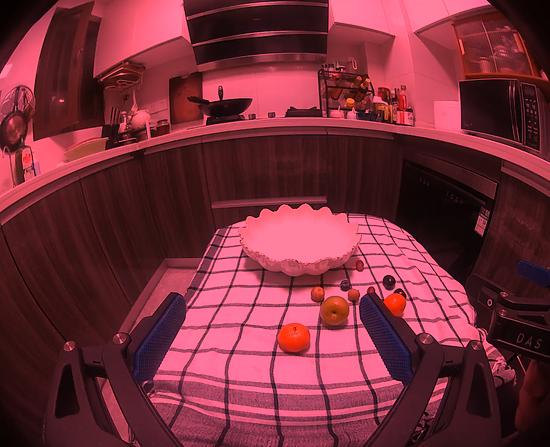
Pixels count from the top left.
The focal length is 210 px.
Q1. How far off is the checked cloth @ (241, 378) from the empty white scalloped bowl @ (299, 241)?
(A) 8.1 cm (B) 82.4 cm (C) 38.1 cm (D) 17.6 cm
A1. C

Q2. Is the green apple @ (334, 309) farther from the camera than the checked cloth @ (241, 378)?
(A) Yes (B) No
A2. A

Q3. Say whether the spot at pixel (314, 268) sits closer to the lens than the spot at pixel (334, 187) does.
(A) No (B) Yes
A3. B

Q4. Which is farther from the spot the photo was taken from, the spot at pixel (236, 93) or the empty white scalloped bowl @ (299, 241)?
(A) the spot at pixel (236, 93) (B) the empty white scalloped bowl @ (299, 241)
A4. A

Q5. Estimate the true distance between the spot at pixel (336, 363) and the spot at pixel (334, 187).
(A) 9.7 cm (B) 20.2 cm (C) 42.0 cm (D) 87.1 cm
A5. D

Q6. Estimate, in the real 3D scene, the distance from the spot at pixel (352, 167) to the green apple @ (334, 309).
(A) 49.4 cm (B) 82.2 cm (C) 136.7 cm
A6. B

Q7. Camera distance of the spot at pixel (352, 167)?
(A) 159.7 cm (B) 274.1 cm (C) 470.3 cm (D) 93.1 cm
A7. D

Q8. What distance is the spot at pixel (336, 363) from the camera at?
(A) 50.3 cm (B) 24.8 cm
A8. B

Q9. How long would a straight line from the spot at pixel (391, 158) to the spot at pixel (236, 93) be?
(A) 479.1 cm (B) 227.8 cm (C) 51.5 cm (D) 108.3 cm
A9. D

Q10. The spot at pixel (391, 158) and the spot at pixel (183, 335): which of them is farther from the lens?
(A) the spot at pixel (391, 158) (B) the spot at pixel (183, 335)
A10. A

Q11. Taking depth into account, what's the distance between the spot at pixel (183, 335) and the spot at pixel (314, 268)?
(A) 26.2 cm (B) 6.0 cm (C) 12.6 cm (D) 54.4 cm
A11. A

